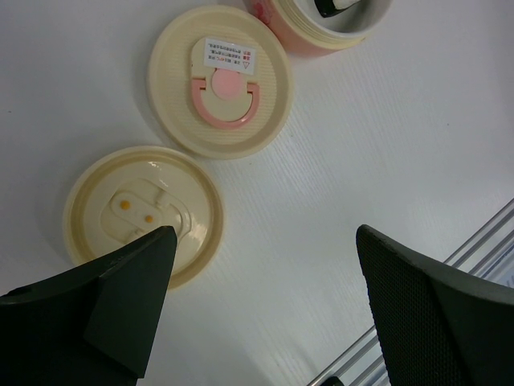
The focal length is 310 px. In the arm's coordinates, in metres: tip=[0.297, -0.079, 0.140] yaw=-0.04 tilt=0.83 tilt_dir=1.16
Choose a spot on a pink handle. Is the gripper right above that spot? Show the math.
Pink handle: pixel (198, 84)
Going straight down, the gripper lands at: (211, 202)
Error right in the picture: about -0.011 m
Error up in the picture: about 0.091 m
Picture right, in the arm's axes = (cos(yaw), sin(yaw)) = (cos(-0.04), sin(-0.04)) = (0.999, -0.040)
Picture up, in the arm's axes = (-sin(yaw), cos(yaw)) = (0.040, 0.999)
Move = error right * picture right + error up * picture up = -0.011 * (0.999, -0.040) + 0.091 * (0.040, 0.999) = (-0.007, 0.091) m
Target = tip + move = (0.297, -0.079) + (-0.007, 0.091) = (0.290, 0.012) m
Distance to move = sqrt((-0.007)^2 + 0.091^2) = 0.091 m
Lined up (within 0.02 m)? 0.091 >= 0.02, so no
